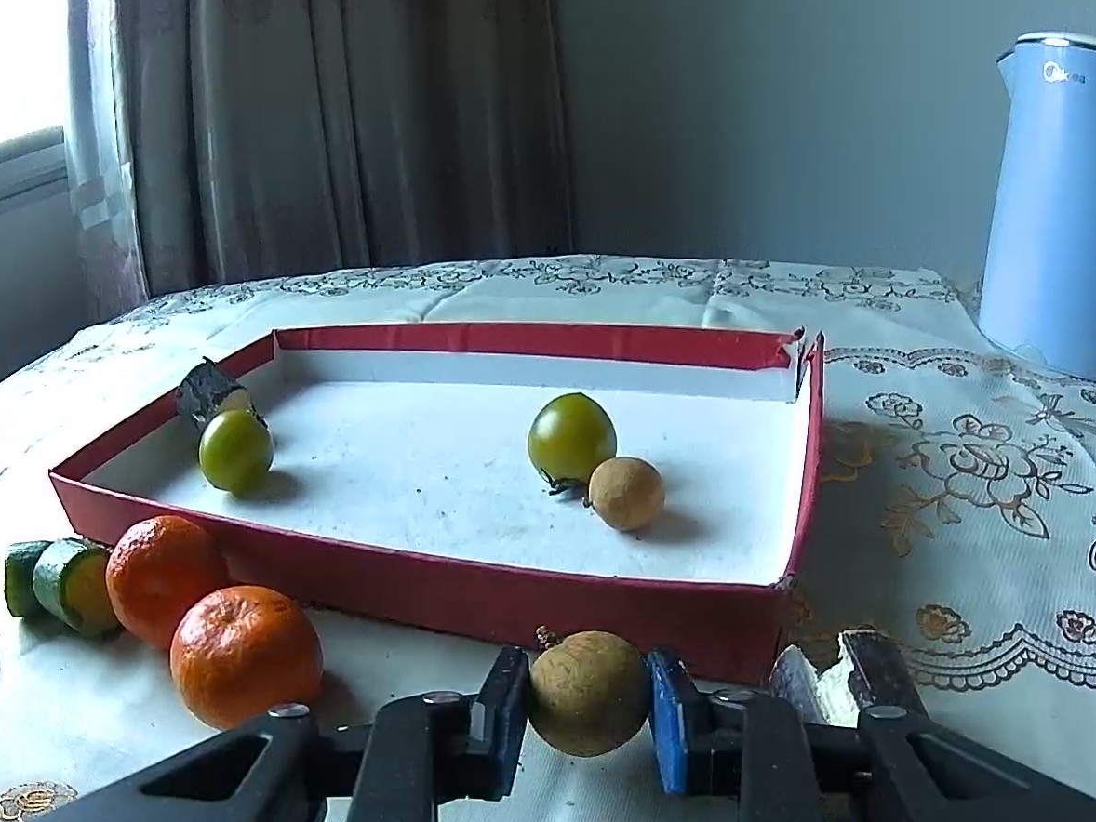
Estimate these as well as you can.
Prompt: I need to know whether the small brown fruit @ (626,489) is narrow enough for fingers that open to 2.1 inches. Is it?
Response: yes

Prompt: With the small brown fruit @ (626,489) as the destination, does the blue kettle @ (1086,292) travel closer to the camera or farther from the camera?
Response: closer

Prompt: Would a person carrying the blue kettle @ (1086,292) over to the small brown fruit @ (626,489) have to move it toward the right or the left side of the photo?
Response: left

Prompt: Vertical direction only, in the image: which way is the green fruit @ (233,444) from the blue kettle @ (1086,292), up or down?
Response: down

